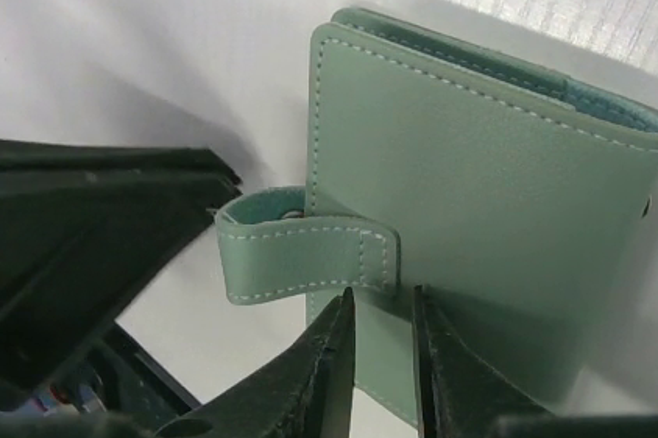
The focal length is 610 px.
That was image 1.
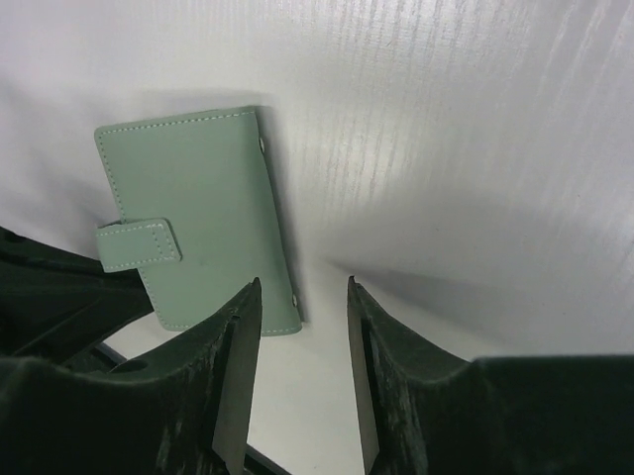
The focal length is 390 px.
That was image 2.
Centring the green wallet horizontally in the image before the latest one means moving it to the left.
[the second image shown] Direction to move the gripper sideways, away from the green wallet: right.
